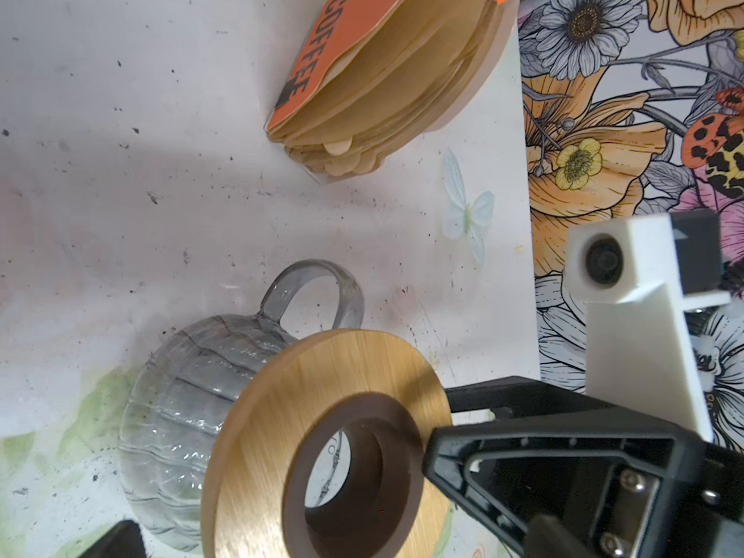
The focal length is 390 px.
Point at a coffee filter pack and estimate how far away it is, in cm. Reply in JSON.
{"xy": [385, 86], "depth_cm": 22.5}
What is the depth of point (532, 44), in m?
0.57
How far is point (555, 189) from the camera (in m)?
0.57
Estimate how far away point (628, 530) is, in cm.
13.0
